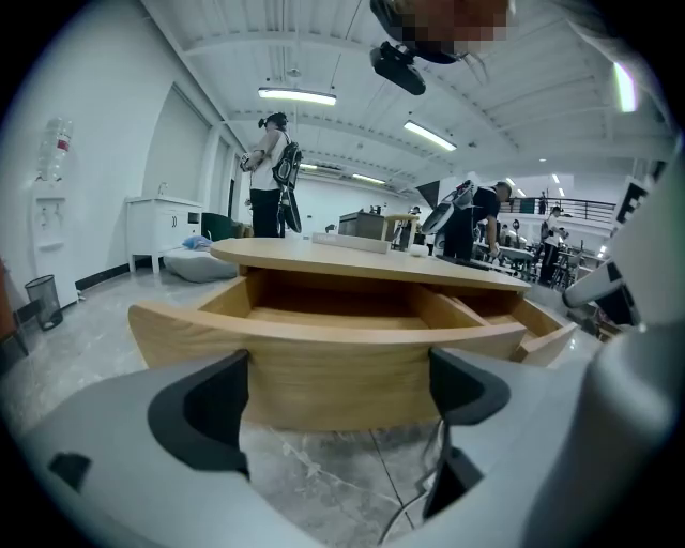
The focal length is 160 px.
### what is distance of the spot at (390, 206) to the camera
Answer in m. Leave out the unit.
5.83

### what is distance of the spot at (282, 161) to the camera
Answer in m. Leave out the unit.
1.21

### what is distance of the spot at (293, 309) to the camera
Answer in m. Leave out the unit.
0.29

### what is distance of the spot at (343, 148) to the camera
Answer in m. Leave out the unit.
3.86

